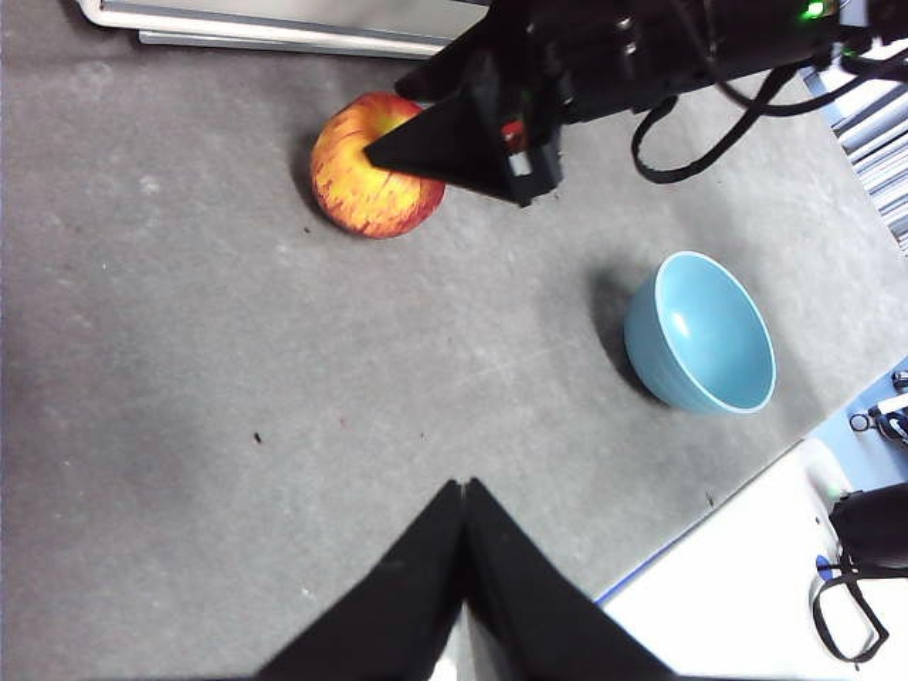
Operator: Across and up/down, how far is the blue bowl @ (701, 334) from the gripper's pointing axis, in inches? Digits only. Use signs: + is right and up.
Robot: (+7.3, -4.0)
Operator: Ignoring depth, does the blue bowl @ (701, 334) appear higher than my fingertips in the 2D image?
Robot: yes
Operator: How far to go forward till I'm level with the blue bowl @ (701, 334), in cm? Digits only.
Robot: 37.3
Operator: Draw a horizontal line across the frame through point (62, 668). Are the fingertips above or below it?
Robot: above
